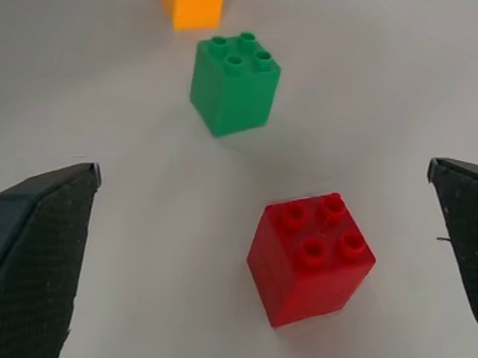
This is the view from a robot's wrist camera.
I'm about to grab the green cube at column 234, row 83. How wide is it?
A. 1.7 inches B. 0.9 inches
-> A. 1.7 inches
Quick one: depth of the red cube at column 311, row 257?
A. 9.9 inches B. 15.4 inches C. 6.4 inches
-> C. 6.4 inches
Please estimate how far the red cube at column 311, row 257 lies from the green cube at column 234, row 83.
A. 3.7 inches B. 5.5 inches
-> A. 3.7 inches
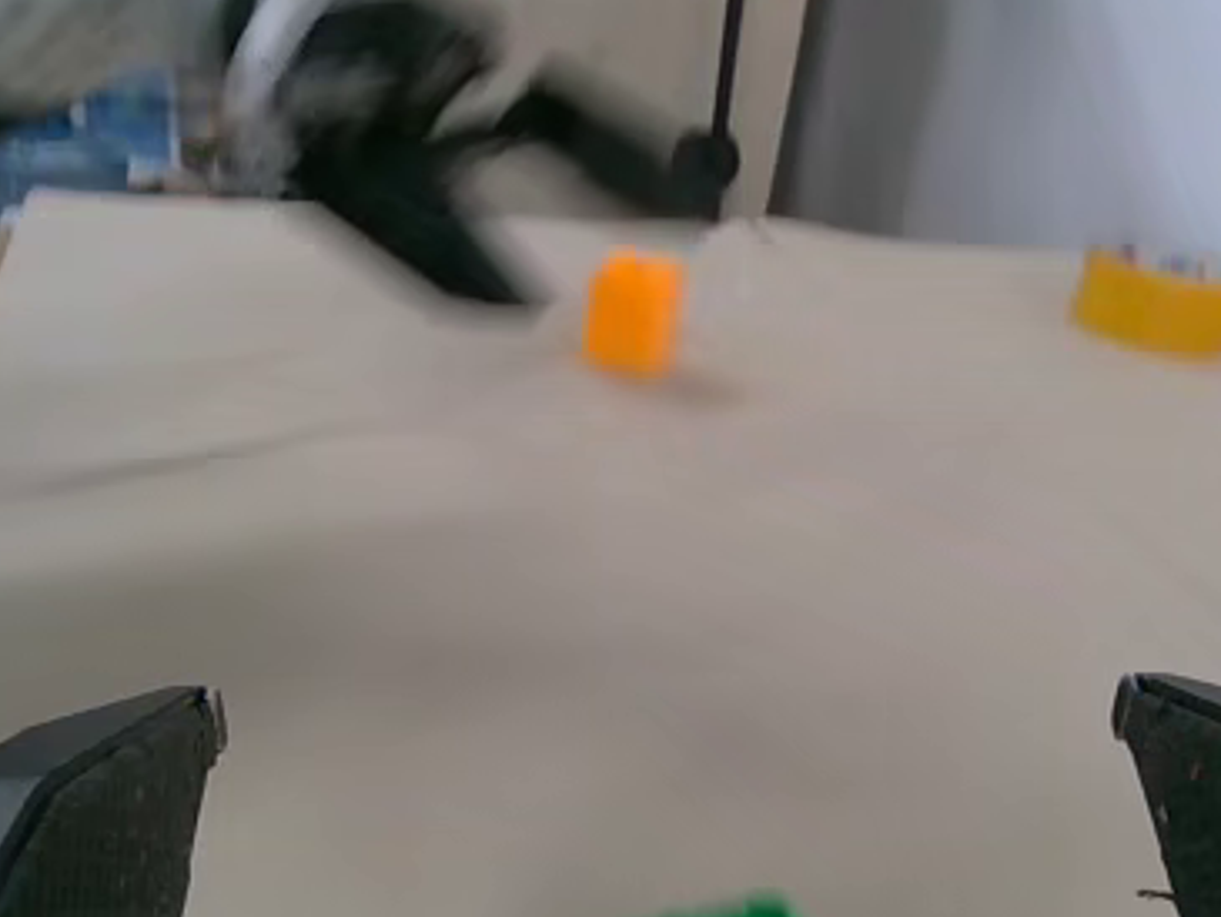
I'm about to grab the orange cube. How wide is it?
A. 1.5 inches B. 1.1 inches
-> A. 1.5 inches
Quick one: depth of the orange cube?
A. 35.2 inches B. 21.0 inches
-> B. 21.0 inches
